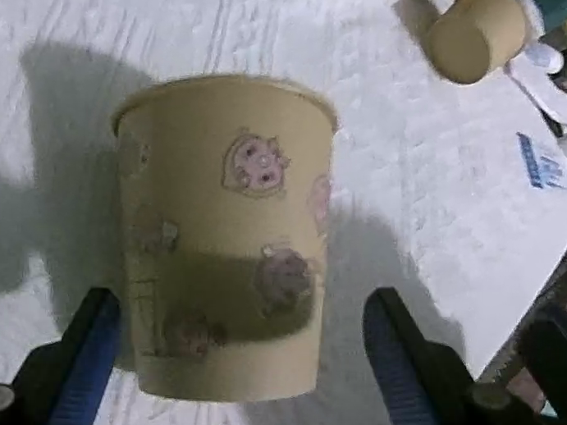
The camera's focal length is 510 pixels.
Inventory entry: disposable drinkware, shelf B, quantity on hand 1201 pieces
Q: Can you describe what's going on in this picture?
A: A tan cup printed with small pinkish cartoon figures sits on a white, textured surface, with two dark gripper fingers on either side of it. Shadows fall across the cup and the surface. Another tan cup and some partly visible items are near the top right corner.
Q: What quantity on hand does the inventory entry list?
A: 1201 pieces
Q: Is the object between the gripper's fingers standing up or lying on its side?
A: It appears upright, with its wider rim toward the top of the photo.
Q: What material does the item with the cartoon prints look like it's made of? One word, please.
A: Paper
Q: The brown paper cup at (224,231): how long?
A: 8.3 centimeters.
